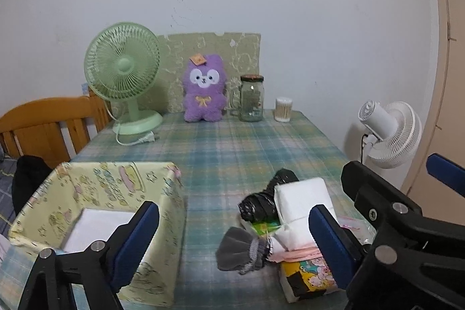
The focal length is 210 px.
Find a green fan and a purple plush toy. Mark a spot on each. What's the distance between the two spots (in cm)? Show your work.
Green fan: pixel (123, 55), depth ≈ 42.7 cm
Purple plush toy: pixel (205, 100), depth ≈ 60.7 cm
Gap in the image plane ≈ 21.1 cm
Depth gap = 60.7 − 42.7 = 18.0 cm
Distance = √(gap in the image plane² + depth gap²) = √(21.1² + 18.0²) = 27.7 cm
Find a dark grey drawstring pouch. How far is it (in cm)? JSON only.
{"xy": [242, 252], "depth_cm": 21.1}
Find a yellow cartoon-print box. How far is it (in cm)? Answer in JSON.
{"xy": [109, 185], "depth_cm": 25.5}
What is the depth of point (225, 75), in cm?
63.7
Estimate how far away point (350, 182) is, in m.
0.09
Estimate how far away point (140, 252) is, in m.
0.08
